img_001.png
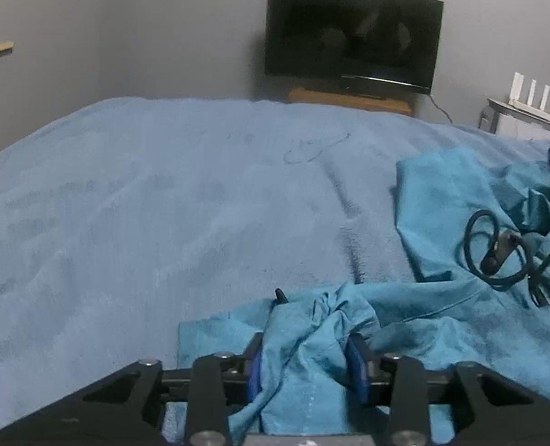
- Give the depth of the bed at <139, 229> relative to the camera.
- I'd say 313 mm.
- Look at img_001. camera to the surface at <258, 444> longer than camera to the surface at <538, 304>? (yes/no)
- no
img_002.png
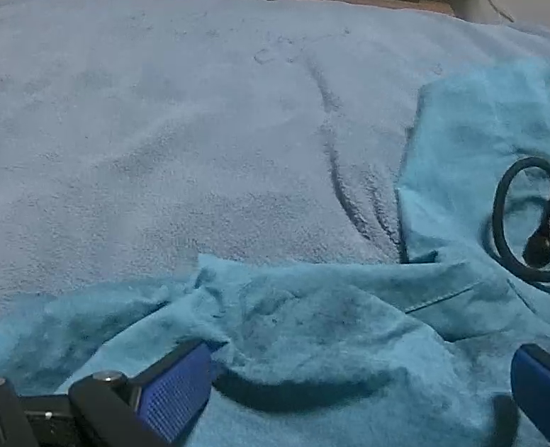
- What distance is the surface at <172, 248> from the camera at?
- It's roughly 272 mm from the lens.
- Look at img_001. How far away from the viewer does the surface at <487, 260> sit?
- Depth: 265 mm.
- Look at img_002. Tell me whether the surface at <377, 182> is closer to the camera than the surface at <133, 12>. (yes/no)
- yes
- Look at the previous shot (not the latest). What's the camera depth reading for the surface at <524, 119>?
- About 1275 mm.
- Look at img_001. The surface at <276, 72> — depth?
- Maybe 1508 mm.
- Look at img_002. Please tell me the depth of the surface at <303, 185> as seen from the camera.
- Approximately 329 mm.
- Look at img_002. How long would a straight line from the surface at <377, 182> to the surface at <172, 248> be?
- Looks like 139 mm.
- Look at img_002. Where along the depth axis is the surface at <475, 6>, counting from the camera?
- Its depth is about 1622 mm.
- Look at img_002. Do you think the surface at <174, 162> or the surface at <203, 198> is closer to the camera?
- I'd say the surface at <203, 198>.
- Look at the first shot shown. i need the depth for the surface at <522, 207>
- I'd estimate 302 mm.
